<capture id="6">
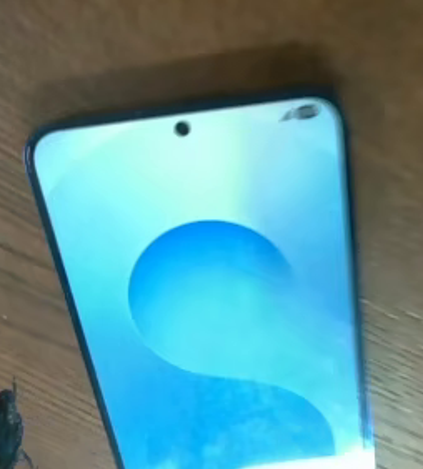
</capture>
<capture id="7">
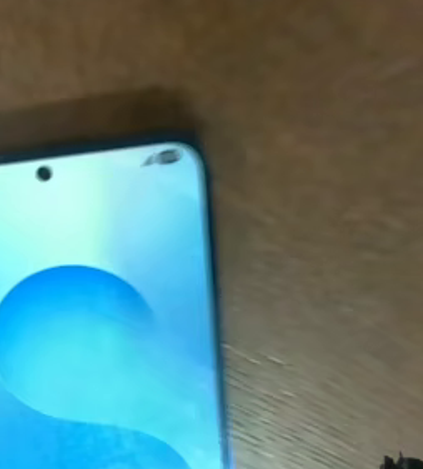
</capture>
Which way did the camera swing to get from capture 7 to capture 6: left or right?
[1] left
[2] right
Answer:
[1]
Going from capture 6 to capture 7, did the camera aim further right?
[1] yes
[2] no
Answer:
[1]
